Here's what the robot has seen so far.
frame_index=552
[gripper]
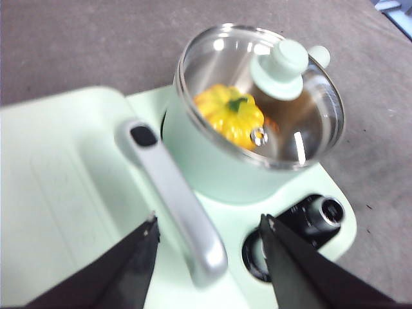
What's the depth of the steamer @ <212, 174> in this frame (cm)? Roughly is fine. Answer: Approximately 25cm.
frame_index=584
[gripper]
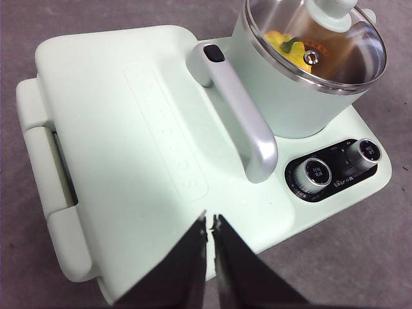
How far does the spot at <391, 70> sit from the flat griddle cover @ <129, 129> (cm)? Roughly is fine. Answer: Approximately 54cm.
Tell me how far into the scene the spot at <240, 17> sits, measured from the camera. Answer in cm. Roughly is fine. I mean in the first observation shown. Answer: Approximately 55cm.
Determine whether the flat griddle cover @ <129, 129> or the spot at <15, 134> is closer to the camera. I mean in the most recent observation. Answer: The flat griddle cover @ <129, 129>.
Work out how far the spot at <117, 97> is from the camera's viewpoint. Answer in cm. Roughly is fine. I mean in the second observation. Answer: Approximately 26cm.
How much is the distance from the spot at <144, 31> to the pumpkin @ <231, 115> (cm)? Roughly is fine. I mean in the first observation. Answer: Approximately 26cm.
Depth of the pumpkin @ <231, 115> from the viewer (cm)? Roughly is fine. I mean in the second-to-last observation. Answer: Approximately 28cm.
